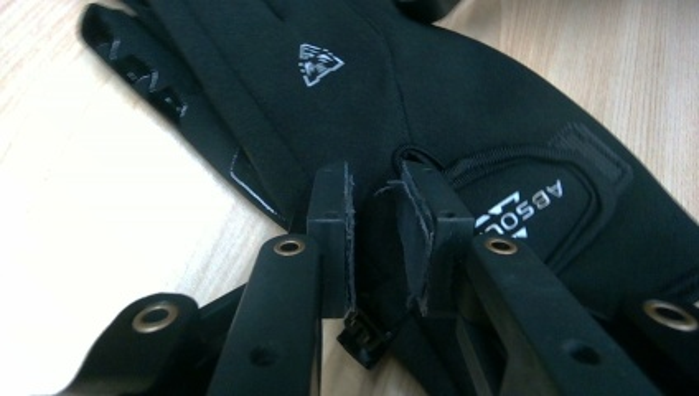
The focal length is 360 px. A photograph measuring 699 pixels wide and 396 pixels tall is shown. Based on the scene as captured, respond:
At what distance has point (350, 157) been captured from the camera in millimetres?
104

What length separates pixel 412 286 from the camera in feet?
0.284

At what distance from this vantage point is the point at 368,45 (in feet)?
0.380

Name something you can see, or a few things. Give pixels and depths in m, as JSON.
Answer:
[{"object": "top glove", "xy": [460, 91], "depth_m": 0.113}]

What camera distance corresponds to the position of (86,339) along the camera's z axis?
0.100 meters

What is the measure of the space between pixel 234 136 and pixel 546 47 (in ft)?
0.500

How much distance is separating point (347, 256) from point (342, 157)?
1.39 inches

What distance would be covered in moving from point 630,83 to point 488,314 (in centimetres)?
16.9

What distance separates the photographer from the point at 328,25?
0.119 metres

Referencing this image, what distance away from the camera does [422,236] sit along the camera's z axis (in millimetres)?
80

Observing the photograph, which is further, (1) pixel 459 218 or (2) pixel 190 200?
(2) pixel 190 200

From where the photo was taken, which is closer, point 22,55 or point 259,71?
point 259,71

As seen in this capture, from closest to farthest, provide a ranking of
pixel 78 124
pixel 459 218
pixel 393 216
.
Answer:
pixel 459 218 → pixel 393 216 → pixel 78 124

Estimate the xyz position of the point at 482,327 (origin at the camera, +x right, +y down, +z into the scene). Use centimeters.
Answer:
(2.6, 2.5, 7.0)

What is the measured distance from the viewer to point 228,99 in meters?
0.106

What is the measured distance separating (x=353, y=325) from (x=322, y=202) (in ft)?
0.123

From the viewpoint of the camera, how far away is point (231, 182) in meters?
0.109

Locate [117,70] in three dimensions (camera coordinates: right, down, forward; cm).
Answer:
(-7.7, -4.3, 11.8)
